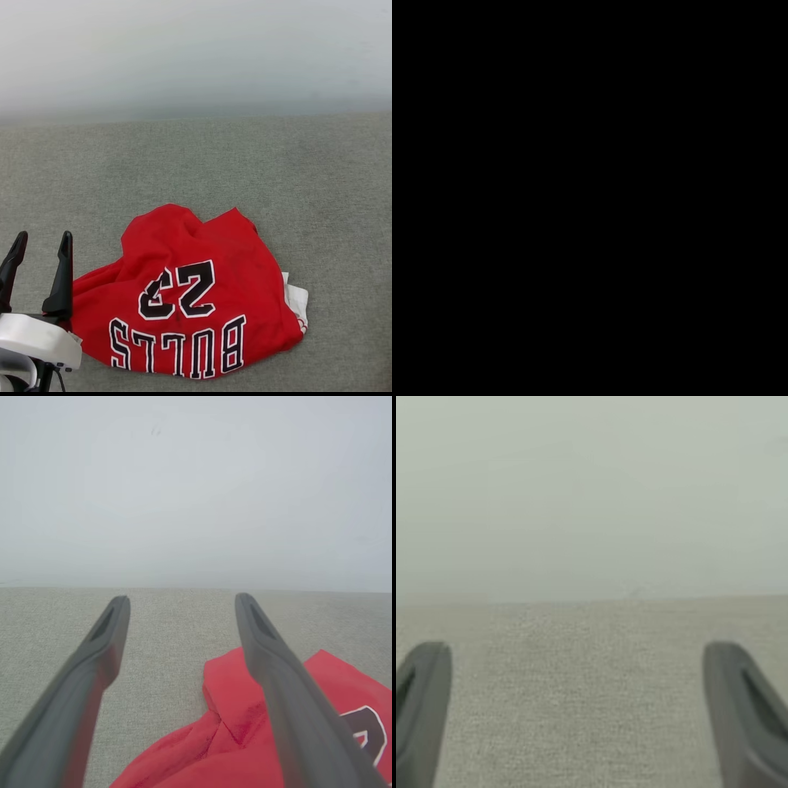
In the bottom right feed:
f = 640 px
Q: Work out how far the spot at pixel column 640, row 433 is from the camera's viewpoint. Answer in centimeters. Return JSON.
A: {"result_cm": 60.4}
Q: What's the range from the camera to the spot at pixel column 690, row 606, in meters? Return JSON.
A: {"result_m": 0.480}
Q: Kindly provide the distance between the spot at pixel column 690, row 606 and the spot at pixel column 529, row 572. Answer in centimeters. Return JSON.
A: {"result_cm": 24.2}
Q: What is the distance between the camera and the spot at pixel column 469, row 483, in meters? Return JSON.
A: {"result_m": 0.631}
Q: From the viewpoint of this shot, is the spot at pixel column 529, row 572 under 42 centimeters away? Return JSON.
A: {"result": false}
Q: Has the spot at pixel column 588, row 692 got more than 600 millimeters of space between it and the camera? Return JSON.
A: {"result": false}
